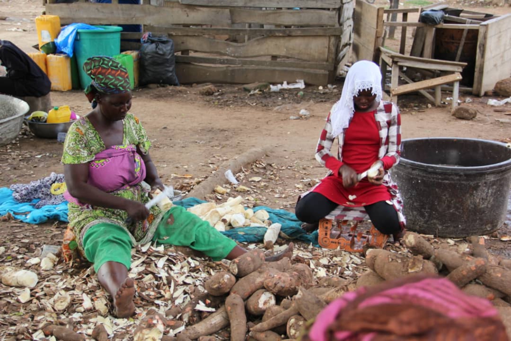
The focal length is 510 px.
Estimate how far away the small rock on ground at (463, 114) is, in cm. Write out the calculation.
Endpoints: (452, 112), (476, 115)
True size ≈ 35.6 cm
Apparent size = √((476 - 452)² + (115 - 112)²) = 24 px
Depth = focal length × true size / apparent size = 510 × 35.6 / 24 = 756.5 cm
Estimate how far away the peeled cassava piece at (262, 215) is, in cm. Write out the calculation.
Endpoints: (253, 215), (269, 215)
True size ≈ 12.5 cm
Apparent size = 269 - 253 = 16 px
Depth = focal length × true size / apparent size = 510 × 12.5 / 16 = 398.4 cm
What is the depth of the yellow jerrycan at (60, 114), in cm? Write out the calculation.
Endpoints: (47, 114), (71, 114)
True size ≈ 29.7 cm
Apparent size = 71 - 47 = 24 px
Depth = focal length × true size / apparent size = 510 × 29.7 / 24 = 631.1 cm
